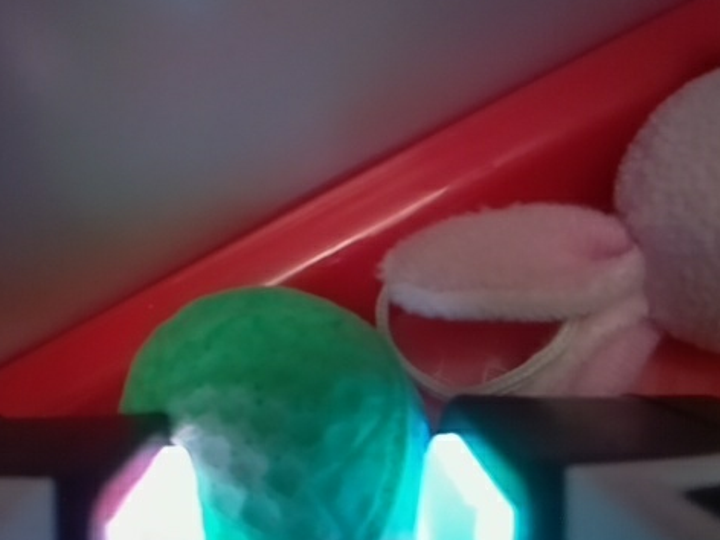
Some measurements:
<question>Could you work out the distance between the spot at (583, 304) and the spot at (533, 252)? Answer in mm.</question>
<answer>9</answer>
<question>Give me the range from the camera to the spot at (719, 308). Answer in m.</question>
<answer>0.064</answer>
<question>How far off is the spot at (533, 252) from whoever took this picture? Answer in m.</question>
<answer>0.071</answer>
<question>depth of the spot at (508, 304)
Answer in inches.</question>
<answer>2.7</answer>
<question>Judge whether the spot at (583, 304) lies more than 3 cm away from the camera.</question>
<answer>yes</answer>
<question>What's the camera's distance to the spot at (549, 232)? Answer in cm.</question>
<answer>7.2</answer>
